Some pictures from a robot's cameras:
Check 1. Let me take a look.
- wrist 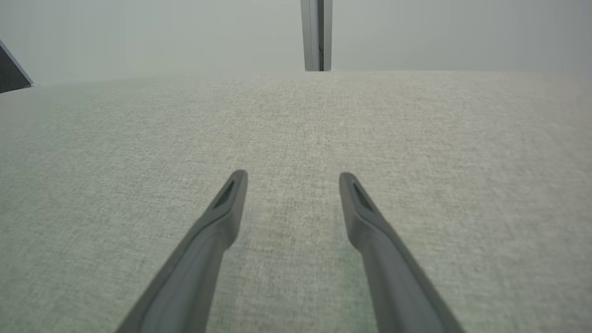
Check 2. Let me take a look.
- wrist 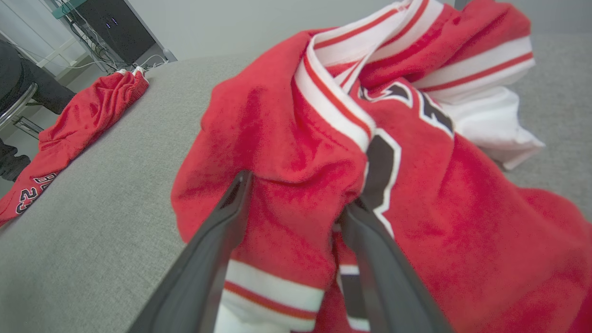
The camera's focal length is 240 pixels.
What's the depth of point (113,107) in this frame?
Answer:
34 cm from the camera.
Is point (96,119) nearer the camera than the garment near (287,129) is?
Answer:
No
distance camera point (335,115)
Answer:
Approximately 10 cm.
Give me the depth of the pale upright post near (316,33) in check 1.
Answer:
51 cm from the camera.
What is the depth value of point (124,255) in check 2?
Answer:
It's roughly 19 cm from the lens.
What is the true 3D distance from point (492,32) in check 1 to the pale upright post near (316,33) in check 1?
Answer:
Estimated: 35 cm.
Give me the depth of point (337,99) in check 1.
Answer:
Looks like 21 cm.
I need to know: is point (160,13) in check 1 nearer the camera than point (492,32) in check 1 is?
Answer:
No
